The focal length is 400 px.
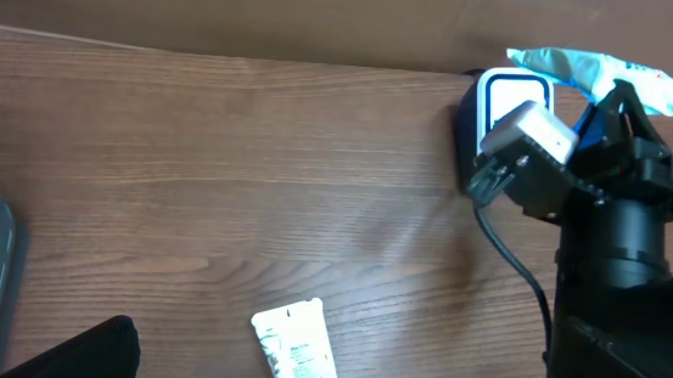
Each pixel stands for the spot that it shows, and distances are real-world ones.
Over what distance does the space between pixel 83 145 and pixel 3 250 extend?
13.8 cm

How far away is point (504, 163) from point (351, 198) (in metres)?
0.227

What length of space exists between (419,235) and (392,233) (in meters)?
0.031

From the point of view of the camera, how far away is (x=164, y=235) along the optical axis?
0.422 meters

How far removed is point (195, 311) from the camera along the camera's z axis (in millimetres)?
400

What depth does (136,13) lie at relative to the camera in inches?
18.36

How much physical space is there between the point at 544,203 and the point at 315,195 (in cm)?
25.0

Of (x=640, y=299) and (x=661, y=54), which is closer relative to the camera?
(x=640, y=299)

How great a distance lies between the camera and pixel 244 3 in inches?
17.37

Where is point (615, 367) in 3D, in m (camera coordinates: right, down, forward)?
(0.050, 0.032, 0.068)

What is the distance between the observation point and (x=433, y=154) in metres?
0.485

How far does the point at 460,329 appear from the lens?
420mm

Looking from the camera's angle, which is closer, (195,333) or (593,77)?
(593,77)

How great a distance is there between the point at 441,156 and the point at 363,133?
100 millimetres

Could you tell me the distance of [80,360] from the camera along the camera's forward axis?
0.249 ft

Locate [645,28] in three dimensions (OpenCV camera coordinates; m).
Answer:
(0.350, -0.182, 0.444)

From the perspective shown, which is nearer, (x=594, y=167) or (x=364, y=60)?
(x=594, y=167)

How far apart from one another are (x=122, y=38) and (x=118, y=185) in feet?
0.633

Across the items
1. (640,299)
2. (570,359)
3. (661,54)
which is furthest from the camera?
(661,54)

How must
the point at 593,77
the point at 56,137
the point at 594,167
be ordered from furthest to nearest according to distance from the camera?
the point at 56,137, the point at 593,77, the point at 594,167

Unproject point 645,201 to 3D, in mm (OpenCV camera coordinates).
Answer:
(184, 7, 230)

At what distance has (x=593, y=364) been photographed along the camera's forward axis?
72 mm

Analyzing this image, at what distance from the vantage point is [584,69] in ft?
0.957
